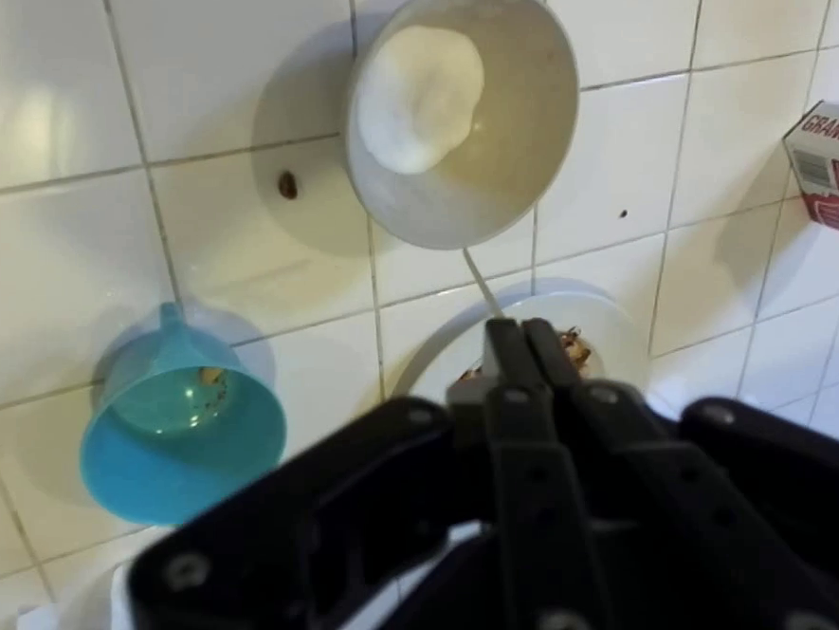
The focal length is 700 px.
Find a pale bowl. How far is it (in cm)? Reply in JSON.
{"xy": [519, 145], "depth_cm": 37.0}
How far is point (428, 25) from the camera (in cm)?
34.5
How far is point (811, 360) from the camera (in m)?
0.646
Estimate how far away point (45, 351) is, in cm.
35.3
